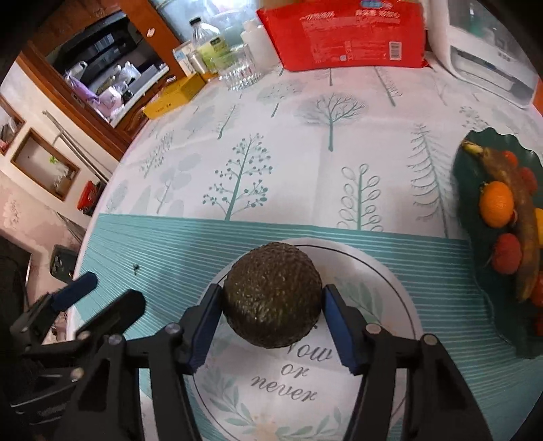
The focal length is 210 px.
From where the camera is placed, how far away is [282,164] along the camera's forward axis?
0.212 meters

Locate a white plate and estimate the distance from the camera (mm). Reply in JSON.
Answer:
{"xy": [390, 305], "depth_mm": 126}

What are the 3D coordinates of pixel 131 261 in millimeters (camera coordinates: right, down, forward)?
(-198, 40, 242)

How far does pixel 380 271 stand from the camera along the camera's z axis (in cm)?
13.9

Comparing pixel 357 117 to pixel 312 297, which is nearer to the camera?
pixel 312 297

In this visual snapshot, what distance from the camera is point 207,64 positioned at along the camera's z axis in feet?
1.254

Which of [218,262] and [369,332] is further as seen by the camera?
[218,262]

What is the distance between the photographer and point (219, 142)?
0.892ft

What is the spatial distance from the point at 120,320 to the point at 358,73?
1.387 ft

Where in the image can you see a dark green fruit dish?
(478, 271)

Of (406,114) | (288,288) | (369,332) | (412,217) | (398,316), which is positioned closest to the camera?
(369,332)

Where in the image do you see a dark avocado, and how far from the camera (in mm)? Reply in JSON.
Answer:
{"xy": [272, 298], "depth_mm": 98}

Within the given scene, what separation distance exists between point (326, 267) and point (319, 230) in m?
0.032

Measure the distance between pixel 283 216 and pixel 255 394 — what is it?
0.158 m

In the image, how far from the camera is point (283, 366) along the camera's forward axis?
13.4cm

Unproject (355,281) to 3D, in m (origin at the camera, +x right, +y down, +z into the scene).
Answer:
(0.062, 0.035, 0.143)

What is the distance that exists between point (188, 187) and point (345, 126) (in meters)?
0.211

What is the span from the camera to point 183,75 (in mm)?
459

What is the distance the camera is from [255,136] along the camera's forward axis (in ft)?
0.819

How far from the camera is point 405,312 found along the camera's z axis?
0.120m
